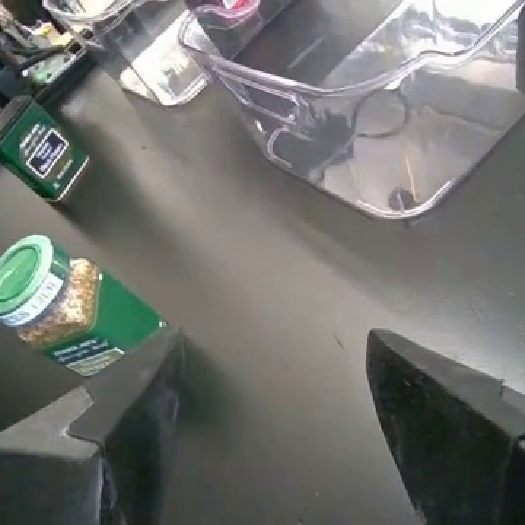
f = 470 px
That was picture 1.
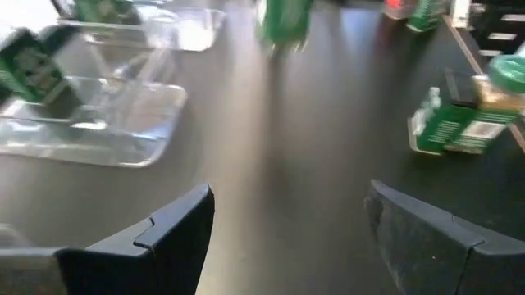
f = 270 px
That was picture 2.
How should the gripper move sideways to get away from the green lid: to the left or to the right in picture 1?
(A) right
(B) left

A

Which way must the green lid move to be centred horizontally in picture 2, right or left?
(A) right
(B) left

B

